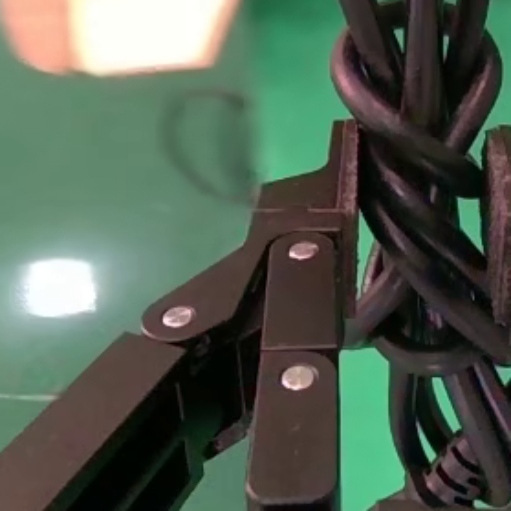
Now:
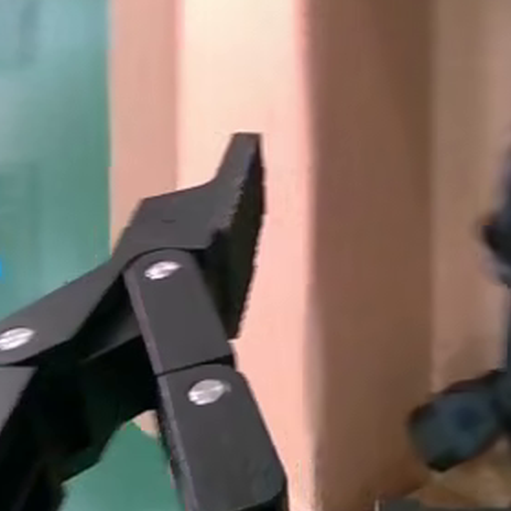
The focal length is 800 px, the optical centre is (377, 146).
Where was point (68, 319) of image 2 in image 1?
on the gripper
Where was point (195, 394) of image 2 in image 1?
on the gripper
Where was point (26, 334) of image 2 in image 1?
on the gripper
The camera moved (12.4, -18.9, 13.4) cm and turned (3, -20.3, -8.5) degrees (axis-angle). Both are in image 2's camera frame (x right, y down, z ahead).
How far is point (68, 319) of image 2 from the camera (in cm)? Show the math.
Same point in image 1: it moves with the camera, so can't triangulate
Estimated depth ≈ 10.7 cm
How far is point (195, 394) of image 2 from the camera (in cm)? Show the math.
Same point in image 1: it moves with the camera, so can't triangulate
Estimated depth ≈ 9.2 cm
